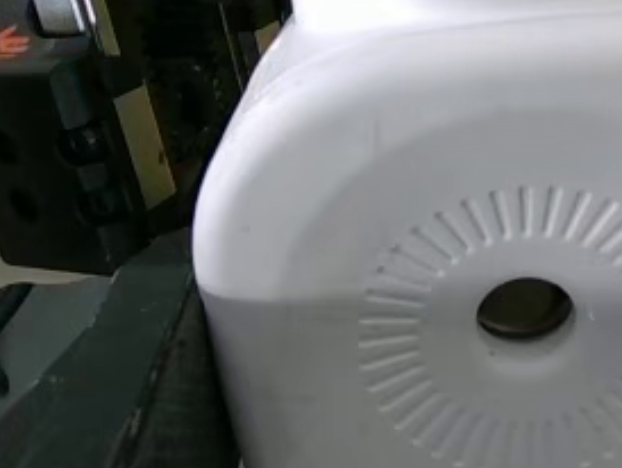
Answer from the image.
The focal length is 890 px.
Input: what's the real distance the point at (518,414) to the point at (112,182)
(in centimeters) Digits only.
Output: 7.7
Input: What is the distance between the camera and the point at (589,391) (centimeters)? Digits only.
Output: 7.8
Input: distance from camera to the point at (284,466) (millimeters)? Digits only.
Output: 85
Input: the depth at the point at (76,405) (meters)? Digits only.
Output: 0.068
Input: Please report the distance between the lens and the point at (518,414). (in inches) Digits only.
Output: 3.2
